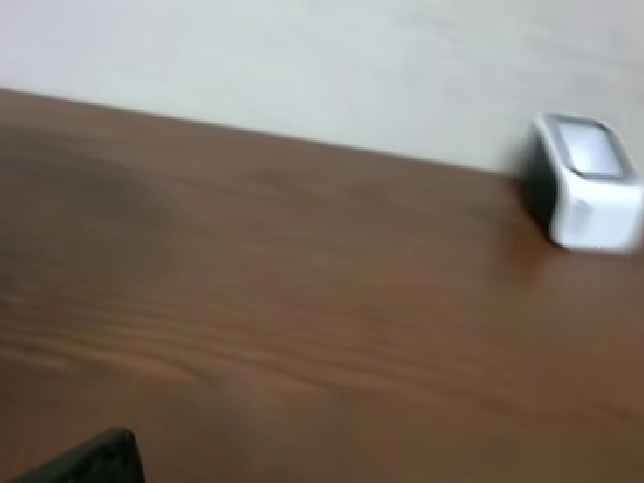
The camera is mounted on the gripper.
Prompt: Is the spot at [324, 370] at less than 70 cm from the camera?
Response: yes

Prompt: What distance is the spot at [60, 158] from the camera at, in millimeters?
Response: 498 mm

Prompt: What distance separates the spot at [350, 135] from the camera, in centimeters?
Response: 60.7 cm

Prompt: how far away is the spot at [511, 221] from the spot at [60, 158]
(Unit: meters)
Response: 0.390 m

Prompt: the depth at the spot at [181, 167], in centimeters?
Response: 51.3 cm

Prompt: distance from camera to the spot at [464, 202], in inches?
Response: 21.0 in

